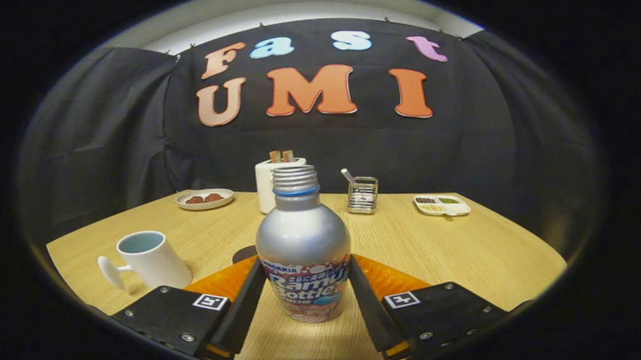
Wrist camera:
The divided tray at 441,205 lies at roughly 486 mm from the camera.
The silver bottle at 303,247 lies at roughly 106 mm from the camera.
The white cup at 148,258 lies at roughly 156 mm from the camera.
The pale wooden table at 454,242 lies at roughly 323 mm from the camera.
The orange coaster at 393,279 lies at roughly 101 mm from the camera.
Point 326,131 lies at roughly 773 mm from the camera.
